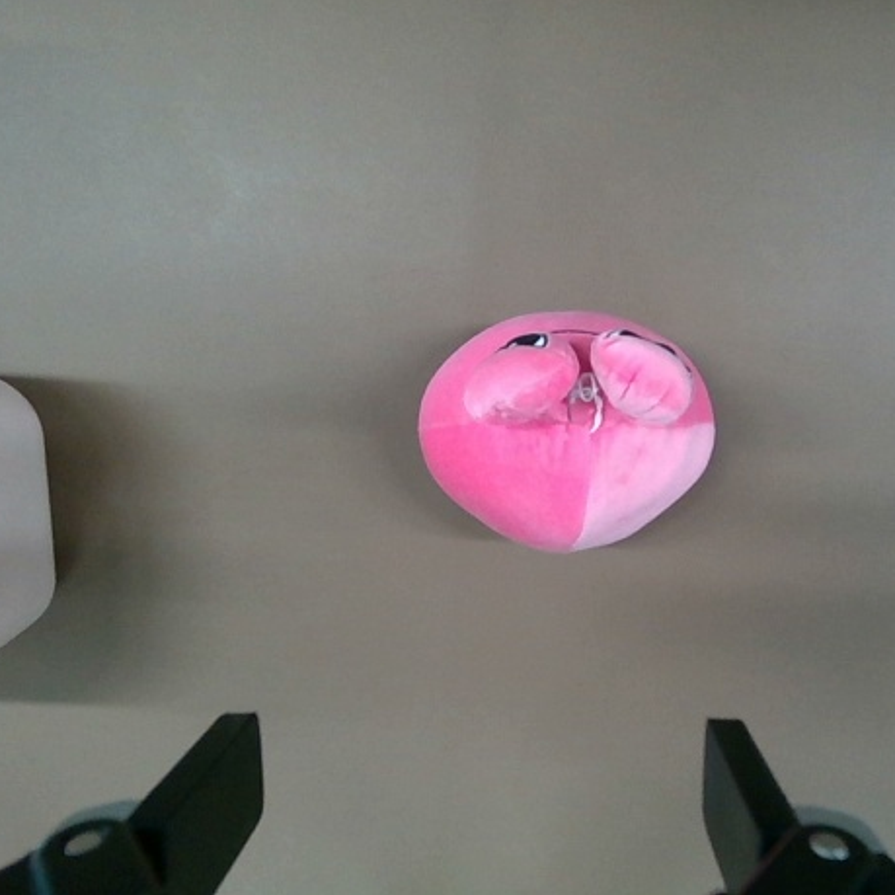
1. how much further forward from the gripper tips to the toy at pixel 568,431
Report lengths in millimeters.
235
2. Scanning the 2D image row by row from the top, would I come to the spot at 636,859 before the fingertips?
no
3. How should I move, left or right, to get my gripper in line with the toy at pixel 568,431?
right
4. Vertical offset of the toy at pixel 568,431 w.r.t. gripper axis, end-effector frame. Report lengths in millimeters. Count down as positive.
-49
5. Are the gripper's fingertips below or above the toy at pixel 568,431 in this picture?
below
